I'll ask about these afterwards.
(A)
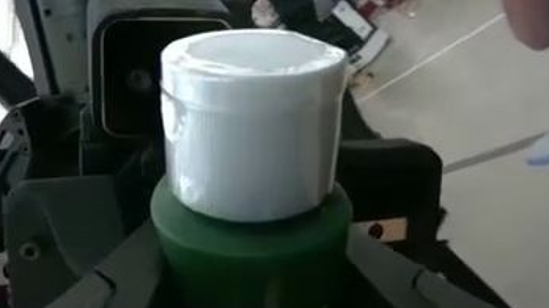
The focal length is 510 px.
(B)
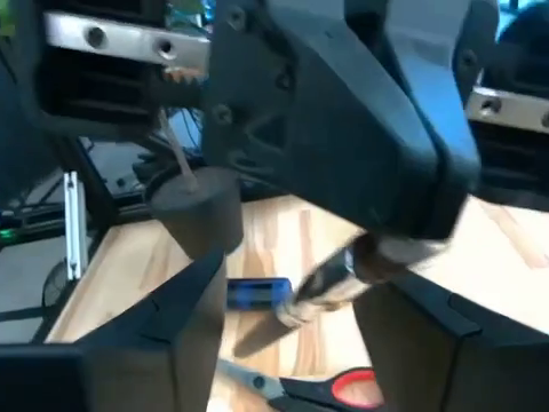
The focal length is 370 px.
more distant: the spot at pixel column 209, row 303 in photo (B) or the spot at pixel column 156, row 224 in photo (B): The spot at pixel column 156, row 224 in photo (B)
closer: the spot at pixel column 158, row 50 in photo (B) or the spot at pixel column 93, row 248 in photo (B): The spot at pixel column 158, row 50 in photo (B)
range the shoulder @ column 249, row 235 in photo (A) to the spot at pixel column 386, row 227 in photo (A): 13.7 centimeters
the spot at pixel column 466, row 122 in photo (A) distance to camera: 296.4 centimeters
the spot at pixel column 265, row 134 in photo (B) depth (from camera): 9.3 centimeters
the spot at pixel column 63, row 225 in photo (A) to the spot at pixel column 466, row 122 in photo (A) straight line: 303.4 centimeters
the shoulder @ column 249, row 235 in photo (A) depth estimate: 7.5 centimeters
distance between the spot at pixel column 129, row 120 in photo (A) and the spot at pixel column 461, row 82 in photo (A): 346.7 centimeters
